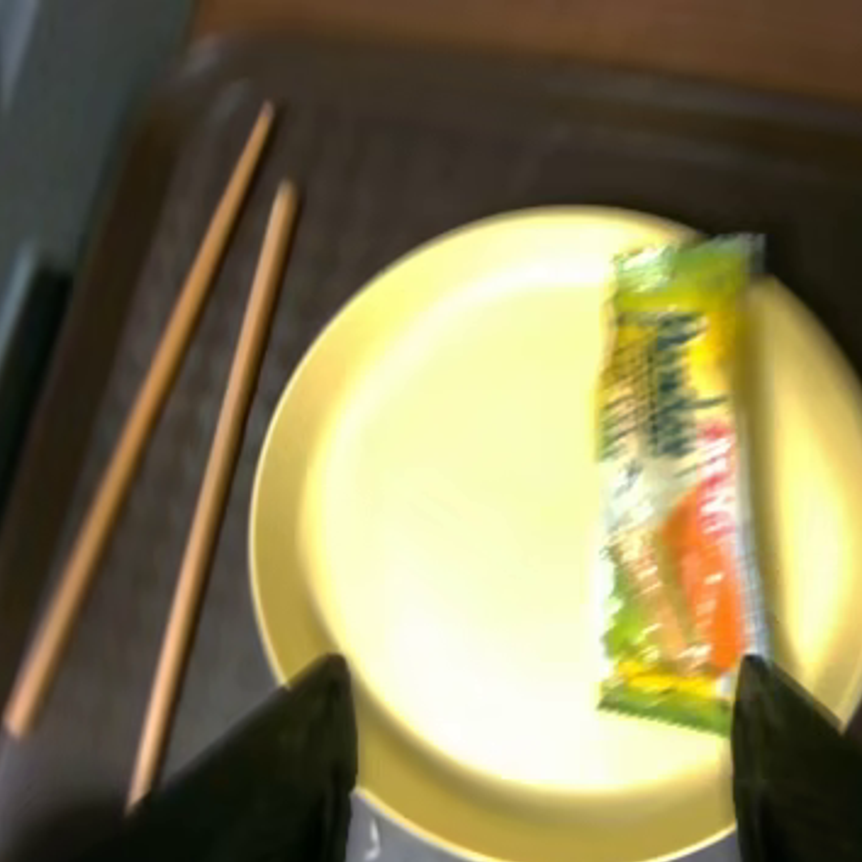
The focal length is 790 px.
Give the horizontal offset in the image from the fingertips to the plate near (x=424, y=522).
1. left 36mm 2. right 36mm
Answer: 1
Camera-to-plate range?
1. 254mm 2. 483mm
Answer: 1
